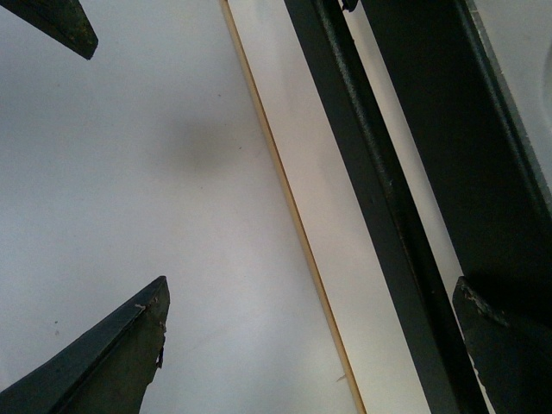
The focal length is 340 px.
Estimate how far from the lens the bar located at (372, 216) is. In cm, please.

8.7 cm

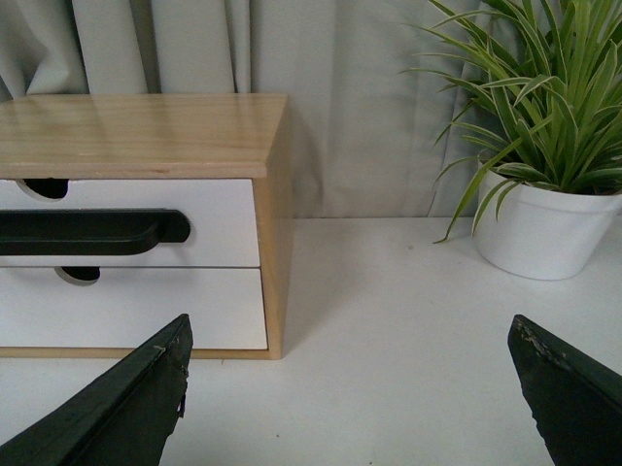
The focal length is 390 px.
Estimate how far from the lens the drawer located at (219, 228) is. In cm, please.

30.6 cm

